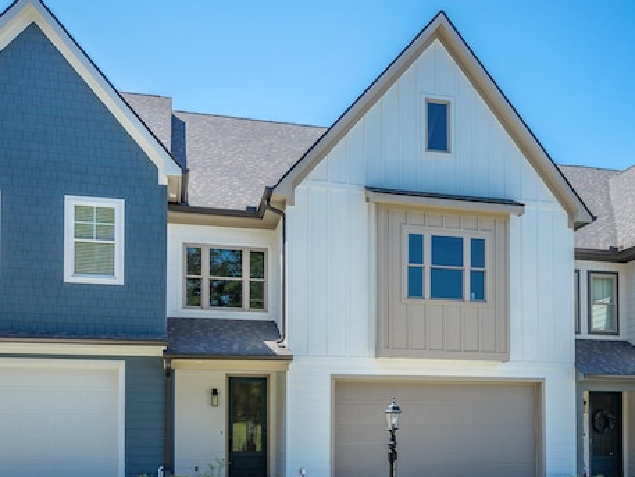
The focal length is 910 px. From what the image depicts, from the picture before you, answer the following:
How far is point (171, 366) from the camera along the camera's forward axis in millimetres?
15913

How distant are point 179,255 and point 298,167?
10.2ft

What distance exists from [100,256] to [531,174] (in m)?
8.70

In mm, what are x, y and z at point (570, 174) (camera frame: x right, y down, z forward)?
(6599, -1669, 23557)

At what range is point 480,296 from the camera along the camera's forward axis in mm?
17701

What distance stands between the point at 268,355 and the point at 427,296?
3.30 m

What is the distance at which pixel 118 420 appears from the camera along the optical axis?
1595 cm

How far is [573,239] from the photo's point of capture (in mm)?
18654

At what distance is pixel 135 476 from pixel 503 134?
9.70 meters

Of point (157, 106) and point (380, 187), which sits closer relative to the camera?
point (380, 187)

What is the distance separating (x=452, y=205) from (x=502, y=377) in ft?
11.7

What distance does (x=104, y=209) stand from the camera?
1637cm

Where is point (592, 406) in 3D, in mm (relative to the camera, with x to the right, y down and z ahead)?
(6150, 3760, 20117)

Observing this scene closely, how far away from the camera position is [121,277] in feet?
53.2

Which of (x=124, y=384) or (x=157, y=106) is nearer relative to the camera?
(x=124, y=384)

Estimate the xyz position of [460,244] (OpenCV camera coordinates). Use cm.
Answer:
(281, 11, 1779)

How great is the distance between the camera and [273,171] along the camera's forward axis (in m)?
20.1

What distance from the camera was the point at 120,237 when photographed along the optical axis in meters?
16.3

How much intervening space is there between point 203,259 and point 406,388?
4777 mm

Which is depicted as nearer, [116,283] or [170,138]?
[116,283]

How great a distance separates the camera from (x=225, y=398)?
18095 millimetres
